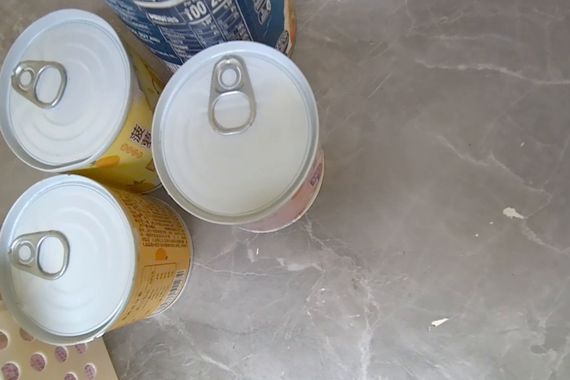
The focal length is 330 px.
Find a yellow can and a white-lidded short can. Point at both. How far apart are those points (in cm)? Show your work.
Yellow can: pixel (78, 91), depth ≈ 16.1 cm
White-lidded short can: pixel (237, 152), depth ≈ 14.6 cm
Gap across the image ≈ 8.5 cm
Depth gap = 16.1 - 14.6 = 1.5 cm
Distance = √(gap across the image² + depth gap²) = √(8.5² + 1.5²) = 8.6 cm
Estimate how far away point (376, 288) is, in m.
0.190
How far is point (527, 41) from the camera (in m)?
0.183
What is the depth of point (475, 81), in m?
0.187
